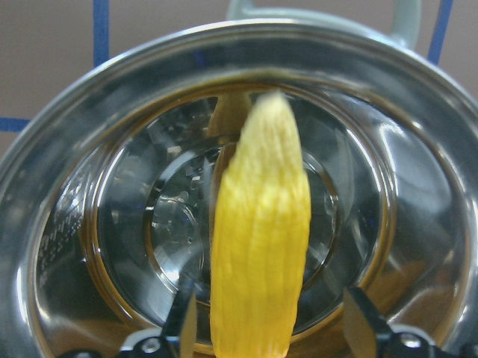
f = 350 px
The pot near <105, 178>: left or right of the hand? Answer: The pot near <105, 178>? left.
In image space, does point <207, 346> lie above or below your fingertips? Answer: Point <207, 346> appears below the fingertips in the image.
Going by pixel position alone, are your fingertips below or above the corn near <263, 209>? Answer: The fingertips appear below the corn near <263, 209> in the photo.
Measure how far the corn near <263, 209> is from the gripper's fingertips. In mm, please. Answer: The corn near <263, 209> is 44 mm away.
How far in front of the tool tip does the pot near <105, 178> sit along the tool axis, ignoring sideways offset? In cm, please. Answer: Looks like 5.0 cm.
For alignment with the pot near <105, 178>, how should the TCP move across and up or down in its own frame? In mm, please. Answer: It's 92 mm to the left and 54 mm up in the gripper's frame.
